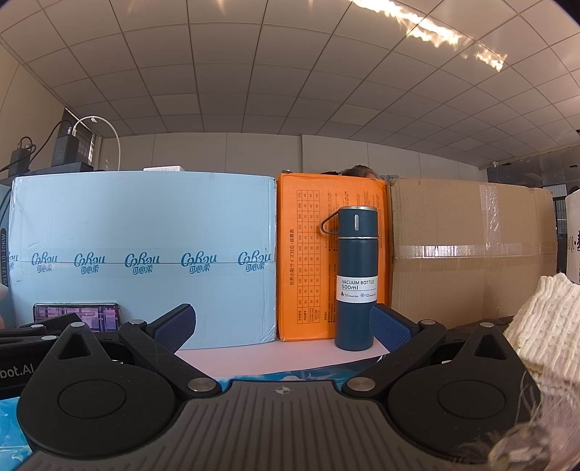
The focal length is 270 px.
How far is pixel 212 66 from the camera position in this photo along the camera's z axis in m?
2.319

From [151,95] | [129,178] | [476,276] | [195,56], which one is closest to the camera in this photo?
[129,178]

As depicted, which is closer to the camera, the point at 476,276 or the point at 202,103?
the point at 476,276

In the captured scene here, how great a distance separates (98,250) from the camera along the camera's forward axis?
1.129 ft

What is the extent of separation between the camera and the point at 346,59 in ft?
7.218

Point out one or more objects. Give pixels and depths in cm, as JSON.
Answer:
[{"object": "orange box", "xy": [312, 254], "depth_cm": 46.0}, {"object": "taped brown carton", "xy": [471, 254], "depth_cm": 40.8}]

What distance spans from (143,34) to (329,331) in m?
2.640

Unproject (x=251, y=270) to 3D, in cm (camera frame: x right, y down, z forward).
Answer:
(-4.7, 4.7, 43.2)

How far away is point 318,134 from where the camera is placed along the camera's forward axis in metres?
4.276

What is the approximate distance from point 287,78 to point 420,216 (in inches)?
111.32

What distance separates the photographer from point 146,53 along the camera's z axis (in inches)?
75.13

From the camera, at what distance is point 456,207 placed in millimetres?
418

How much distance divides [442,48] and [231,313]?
9.272 feet

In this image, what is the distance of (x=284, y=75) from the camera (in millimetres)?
2568

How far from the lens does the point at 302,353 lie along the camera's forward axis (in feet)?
1.290

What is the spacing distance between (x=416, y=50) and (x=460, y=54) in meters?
0.487

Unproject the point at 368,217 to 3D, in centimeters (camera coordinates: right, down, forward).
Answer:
(13.4, -3.6, 39.6)

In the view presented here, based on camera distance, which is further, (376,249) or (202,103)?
(202,103)
